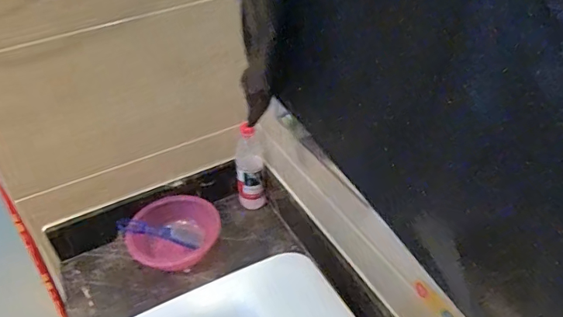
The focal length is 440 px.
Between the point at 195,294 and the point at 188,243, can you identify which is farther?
the point at 188,243

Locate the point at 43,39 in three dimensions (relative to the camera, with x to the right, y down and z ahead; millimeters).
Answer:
(-411, -206, 743)

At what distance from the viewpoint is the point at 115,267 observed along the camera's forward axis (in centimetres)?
94.7

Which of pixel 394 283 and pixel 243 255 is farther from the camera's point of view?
pixel 243 255

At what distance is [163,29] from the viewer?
0.839 meters

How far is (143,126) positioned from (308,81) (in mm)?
430

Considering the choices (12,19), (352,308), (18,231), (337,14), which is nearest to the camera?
(337,14)

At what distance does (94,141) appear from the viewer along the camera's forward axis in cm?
90.0

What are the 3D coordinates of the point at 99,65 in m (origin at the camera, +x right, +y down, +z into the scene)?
(-0.347, -0.177, 0.825)

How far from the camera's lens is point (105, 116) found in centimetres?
89.0

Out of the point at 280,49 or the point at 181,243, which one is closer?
the point at 280,49

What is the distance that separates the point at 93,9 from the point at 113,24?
1.80 inches

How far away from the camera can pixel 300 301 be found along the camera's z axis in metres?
0.789

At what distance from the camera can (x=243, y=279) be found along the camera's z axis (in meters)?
0.794

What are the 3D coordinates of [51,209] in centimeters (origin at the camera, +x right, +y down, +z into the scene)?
(-49.0, 10.8, 91.1)

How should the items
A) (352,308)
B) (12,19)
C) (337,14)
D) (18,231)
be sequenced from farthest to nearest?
1. (18,231)
2. (352,308)
3. (12,19)
4. (337,14)

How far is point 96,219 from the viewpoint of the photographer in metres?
0.964

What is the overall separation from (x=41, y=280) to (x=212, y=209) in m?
0.430

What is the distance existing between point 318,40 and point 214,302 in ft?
1.570

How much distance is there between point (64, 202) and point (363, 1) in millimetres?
722

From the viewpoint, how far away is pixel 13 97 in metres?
0.782

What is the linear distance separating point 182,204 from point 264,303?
1.082ft

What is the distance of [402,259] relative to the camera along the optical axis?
2.507 feet
